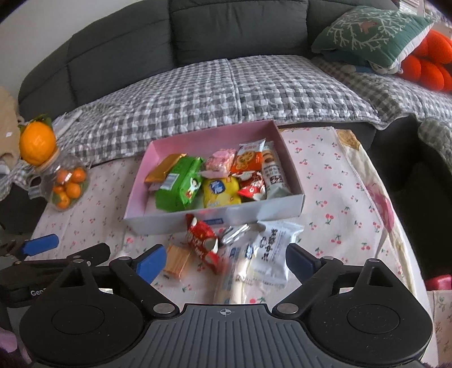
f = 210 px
Would the pink box @ (152, 224) overhang the gripper less than the green packet @ (178, 190) does? No
To move the green packet @ (178, 190) onto the spot of the jar by the shortest path, which way does it go in the image, left or right? Left
If someone assumed the green packet @ (178, 190) was exactly as large as the pink box @ (152, 224), would they underestimate or overestimate the size of the green packet @ (178, 190)? Overestimate
If the jar were slid straight up to the top edge of the photo, would it still be in the right half? No
Suppose the planner flips the frame vertically. Which side, right or left, holds the pink box @ (152, 224)? Left
